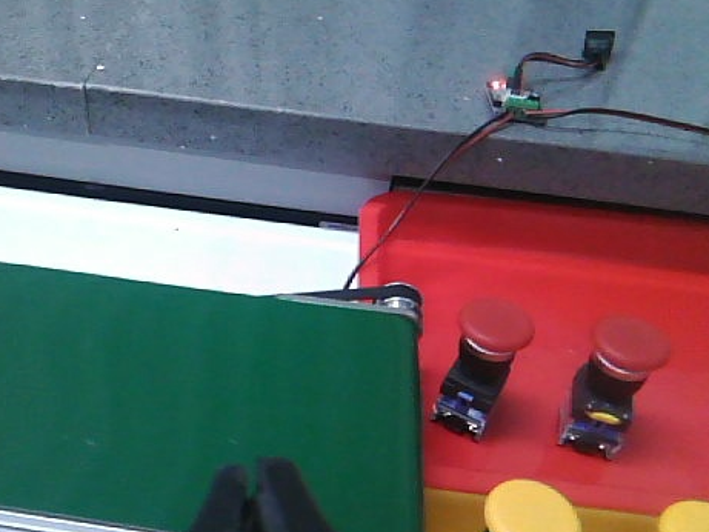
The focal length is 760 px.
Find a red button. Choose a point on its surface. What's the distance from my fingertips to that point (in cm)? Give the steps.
Where the fingertips would meet: pixel (266, 523), depth ~ 11.7 cm
Red button: pixel (495, 325), depth ~ 38.7 cm
Ahead = object depth - fingertip depth = 38.7 - 11.7 = 27.0 cm
Right of the fingertips ~ 12.4 cm
Down from the fingertips ~ -2.7 cm
Total distance = sqrt(ahead**2 + right**2 + down**2) = sqrt(27.0**2 + 12.4**2 + (-2.7)**2) = 29.8 cm
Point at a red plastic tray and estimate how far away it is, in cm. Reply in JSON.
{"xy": [579, 265], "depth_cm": 54.4}
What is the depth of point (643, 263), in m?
0.544
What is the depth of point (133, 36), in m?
0.580
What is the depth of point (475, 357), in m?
0.394
